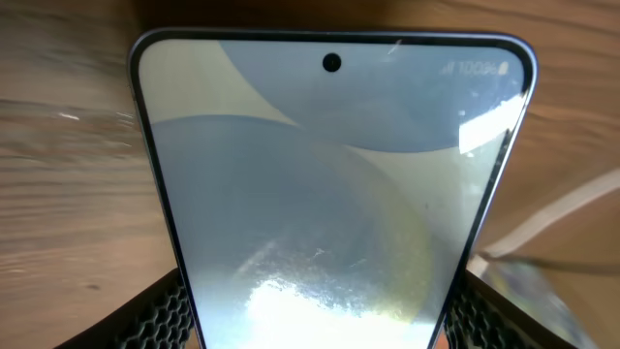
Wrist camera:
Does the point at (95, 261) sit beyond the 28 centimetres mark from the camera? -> no
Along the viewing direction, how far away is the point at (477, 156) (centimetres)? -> 6.6 centimetres
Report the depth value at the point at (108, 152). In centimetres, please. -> 8.9 centimetres
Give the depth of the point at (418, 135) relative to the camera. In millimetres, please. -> 63 millimetres
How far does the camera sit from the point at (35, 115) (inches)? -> 2.9 inches
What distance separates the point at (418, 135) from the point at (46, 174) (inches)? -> 3.9 inches
